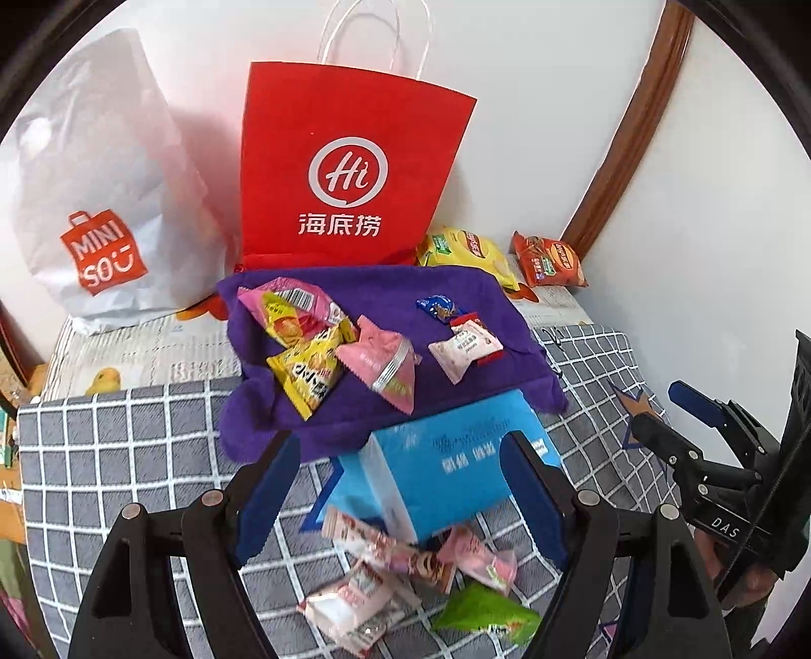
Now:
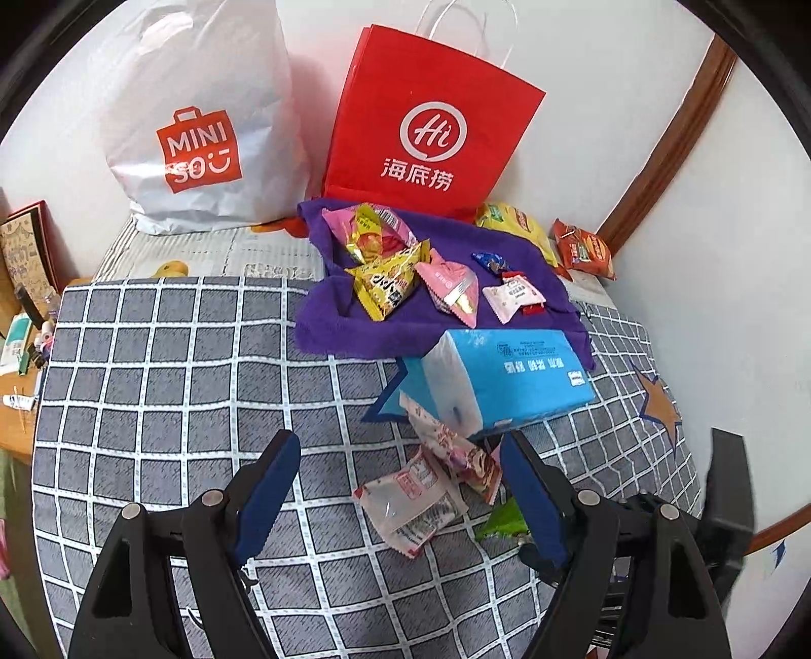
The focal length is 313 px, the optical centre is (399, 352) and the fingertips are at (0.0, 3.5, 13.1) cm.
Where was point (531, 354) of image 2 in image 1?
[477, 438]
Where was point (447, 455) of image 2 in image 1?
[385, 566]
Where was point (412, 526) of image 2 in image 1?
[362, 628]
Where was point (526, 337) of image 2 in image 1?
[471, 417]
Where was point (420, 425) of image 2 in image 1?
[348, 546]
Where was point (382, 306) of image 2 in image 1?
[308, 401]
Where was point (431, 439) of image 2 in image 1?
[365, 554]
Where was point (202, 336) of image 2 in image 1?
[140, 456]
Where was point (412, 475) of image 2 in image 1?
[352, 587]
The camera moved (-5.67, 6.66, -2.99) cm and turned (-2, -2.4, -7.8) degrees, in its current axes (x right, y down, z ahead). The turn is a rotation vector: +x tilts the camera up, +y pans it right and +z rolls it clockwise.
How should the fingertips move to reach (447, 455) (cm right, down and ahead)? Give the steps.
Same point in image 1: (385, 566)
Lens distortion: too large to triangulate
Estimated depth: about 21.8 cm
Right of the camera: about 3.5 cm
Down from the camera: about 7.5 cm
From the fingertips = (right, down, depth) - fingertips = (3.5, 7.5, 21.8) - (0.0, 3.5, 13.1) = (3.5, 4.0, 8.7) cm
Between the fingers? no
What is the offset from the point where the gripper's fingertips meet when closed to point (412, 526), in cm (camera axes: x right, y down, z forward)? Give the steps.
Same point in image 1: (362, 628)
Lens distortion: too large to triangulate
Estimated depth: about 19.7 cm
Right of the camera: about 0.9 cm
Down from the camera: about 12.4 cm
From the fingertips = (right, down, depth) - fingertips = (0.9, 12.4, 19.7) - (0.0, 3.5, 13.1) = (0.9, 8.9, 6.6) cm
Between the fingers? no
